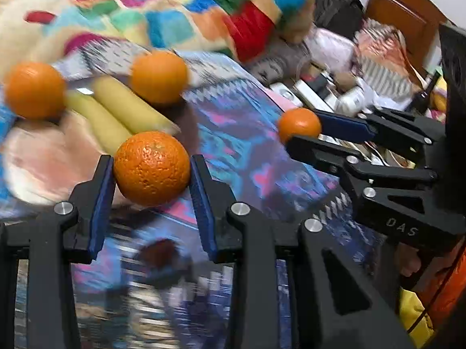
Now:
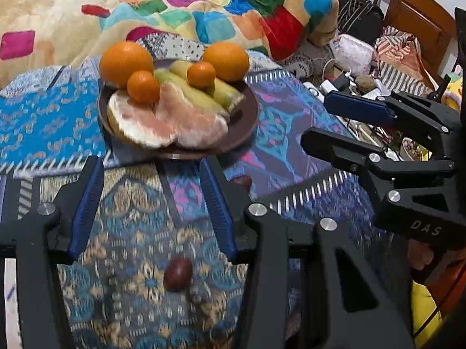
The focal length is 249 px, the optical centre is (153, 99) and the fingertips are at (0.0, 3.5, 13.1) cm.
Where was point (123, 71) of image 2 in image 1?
[26, 100]
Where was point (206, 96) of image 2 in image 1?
[120, 127]
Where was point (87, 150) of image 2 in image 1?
out of view
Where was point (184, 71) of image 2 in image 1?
[104, 93]
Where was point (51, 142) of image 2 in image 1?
out of view
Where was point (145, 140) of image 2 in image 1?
[30, 193]
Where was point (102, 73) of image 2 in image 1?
[6, 102]
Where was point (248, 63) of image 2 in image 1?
[189, 77]
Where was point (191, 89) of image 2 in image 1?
[104, 118]
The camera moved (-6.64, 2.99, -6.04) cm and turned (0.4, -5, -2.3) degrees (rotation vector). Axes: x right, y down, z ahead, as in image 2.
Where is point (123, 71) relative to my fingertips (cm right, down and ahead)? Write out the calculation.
Match in image 1: (26, 100)
Lens distortion: too large to triangulate
Depth by eye ≈ 27.9 cm
Right of the camera = (x - centre x) * depth / focal length = (123 - 153) * 27.9 / 249 = -3.4 cm
Down from the camera = (y - centre y) * depth / focal length = (71 - 99) * 27.9 / 249 = -3.1 cm
From the fingertips = (right, down, depth) - fingertips = (-3.4, -3.1, 27.9) - (0.0, 3.5, 13.1) = (-3.4, -6.6, 14.8) cm
Between the fingers? no
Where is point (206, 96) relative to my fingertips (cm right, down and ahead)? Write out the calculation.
Match in image 1: (120, 127)
Lens distortion: small
Corrected for the turn = (120, 127) rotated by (-0.4, 5, 2.3) degrees = (141, 128)
Disparity in x = 141 - 206 = -65 px
Pixels from centre = 141 - 153 = -12 px
Depth = (focal length * move right - pixels from centre * move ahead) / disparity = (249 * (-6.64) - (-12) * (-6.04)) / (-65) = (-1653.36 - 72.48) / (-65) = -1725.84 / (-65) = 26.6 cm
Right of the camera ≈ 5.8 cm
Down from the camera ≈ -0.3 cm
From the fingertips = (right, down, depth) - fingertips = (5.8, -0.3, 26.6) - (0.0, 3.5, 13.1) = (5.8, -3.8, 13.5) cm
Between the fingers? no
